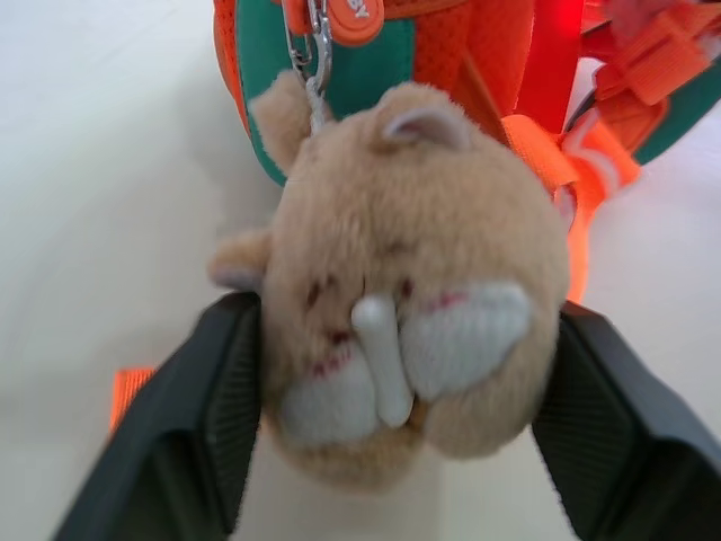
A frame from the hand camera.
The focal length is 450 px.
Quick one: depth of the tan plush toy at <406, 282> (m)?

Around 0.076m.

